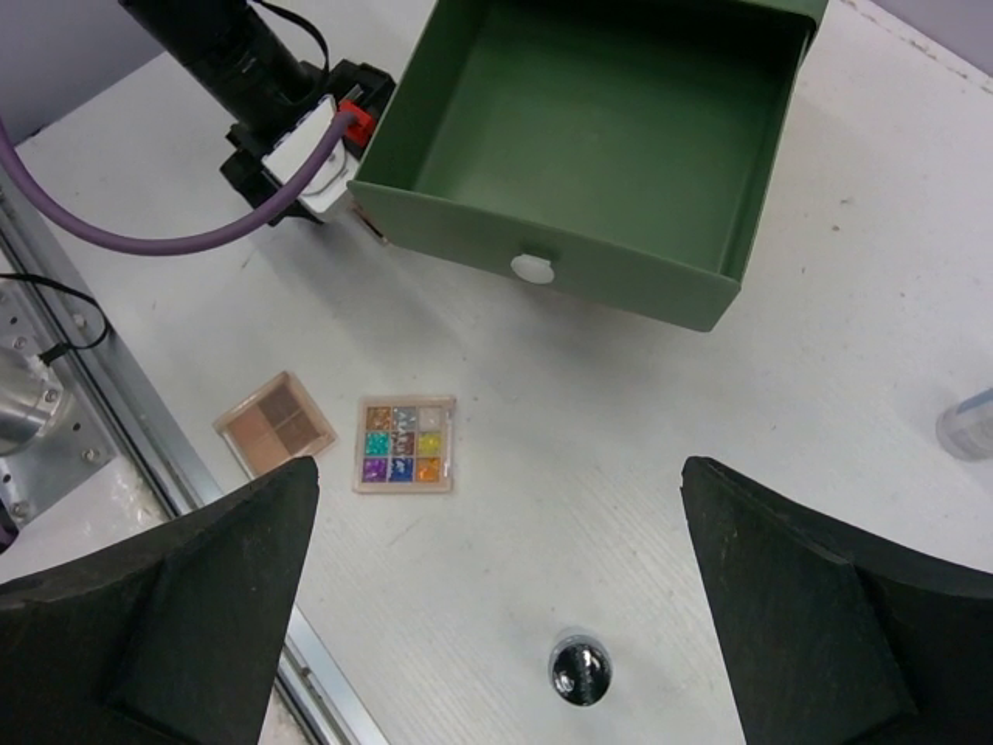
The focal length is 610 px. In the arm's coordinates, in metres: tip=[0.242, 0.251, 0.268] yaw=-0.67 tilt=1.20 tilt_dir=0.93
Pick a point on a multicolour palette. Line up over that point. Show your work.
Multicolour palette: at (405, 433)
Going straight down, the gripper lands at: (535, 558)
Gap right in the image ≈ -0.091 m
Gap up in the image ≈ 0.089 m
Image right, in the arm's axes = (cos(yaw), sin(yaw)) = (cos(-0.67), sin(-0.67)) = (0.784, -0.621)
Image up, in the arm's axes = (-sin(yaw), cos(yaw)) = (0.621, 0.784)
Move = gap right * image right + gap up * image up = -0.091 * (0.784, -0.621) + 0.089 * (0.621, 0.784) = (-0.016, 0.126) m
Goal = tip + move = (0.242, 0.251) + (-0.016, 0.126) = (0.226, 0.377) m
Distance to move = sqrt((-0.016)^2 + 0.126^2) = 0.127 m
Lined up already (within 0.02 m)? 0.127 >= 0.02, so no
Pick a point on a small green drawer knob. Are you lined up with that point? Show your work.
Small green drawer knob: at (536, 270)
Going straight down, the gripper lands at: (535, 558)
Gap right in the image ≈ 0.010 m
Gap up in the image ≈ 0.118 m
Image right, in the arm's axes = (cos(yaw), sin(yaw)) = (cos(-0.67), sin(-0.67)) = (0.784, -0.621)
Image up, in the arm's axes = (-sin(yaw), cos(yaw)) = (0.621, 0.784)
Move = gap right * image right + gap up * image up = 0.010 * (0.784, -0.621) + 0.118 * (0.621, 0.784) = (0.081, 0.086) m
Goal = tip + move = (0.242, 0.251) + (0.081, 0.086) = (0.323, 0.337) m
Distance to move = sqrt(0.081^2 + 0.086^2) = 0.118 m
Lined up (within 0.02 m)? 0.118 >= 0.02, so no
